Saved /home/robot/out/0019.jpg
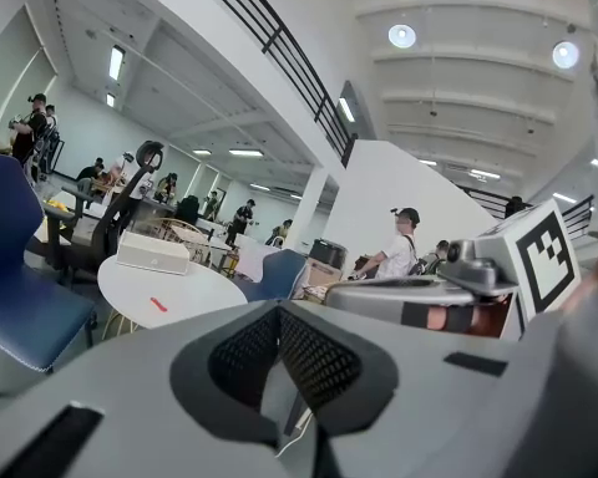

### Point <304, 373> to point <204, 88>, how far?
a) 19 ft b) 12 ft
b)

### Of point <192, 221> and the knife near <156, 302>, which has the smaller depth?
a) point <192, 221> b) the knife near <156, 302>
b)

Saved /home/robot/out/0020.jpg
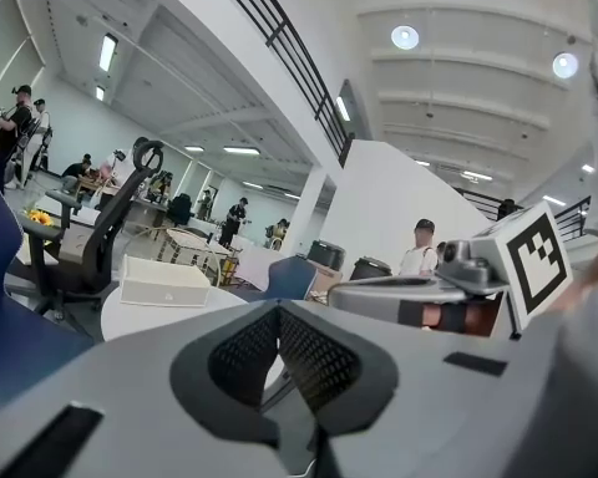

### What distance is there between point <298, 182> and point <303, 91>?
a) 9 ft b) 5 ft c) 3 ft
a)

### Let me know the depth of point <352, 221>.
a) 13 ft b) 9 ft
a)

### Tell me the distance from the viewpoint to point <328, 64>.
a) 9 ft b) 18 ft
a)

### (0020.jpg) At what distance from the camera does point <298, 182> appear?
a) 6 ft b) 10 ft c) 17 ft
c)

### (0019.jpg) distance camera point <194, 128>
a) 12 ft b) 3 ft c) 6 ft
a)

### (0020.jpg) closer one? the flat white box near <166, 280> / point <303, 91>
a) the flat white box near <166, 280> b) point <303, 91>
a)

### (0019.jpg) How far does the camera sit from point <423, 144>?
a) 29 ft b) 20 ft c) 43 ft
b)

